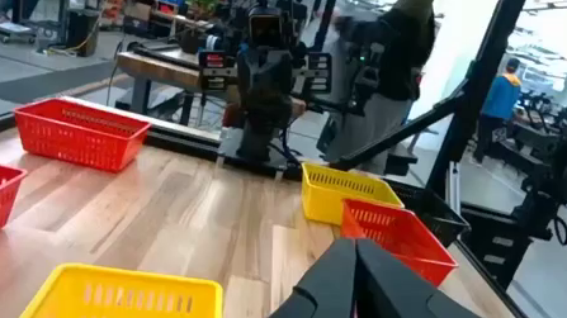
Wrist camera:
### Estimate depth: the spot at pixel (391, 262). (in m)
around 0.083 m

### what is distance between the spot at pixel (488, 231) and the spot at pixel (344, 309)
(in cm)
around 92.7 cm

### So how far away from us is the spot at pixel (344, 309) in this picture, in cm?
around 6.4 cm

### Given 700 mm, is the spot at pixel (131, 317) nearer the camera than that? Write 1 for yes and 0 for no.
1

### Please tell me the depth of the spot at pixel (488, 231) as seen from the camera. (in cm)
around 86.4 cm

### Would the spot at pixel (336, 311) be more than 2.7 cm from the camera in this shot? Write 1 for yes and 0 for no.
1

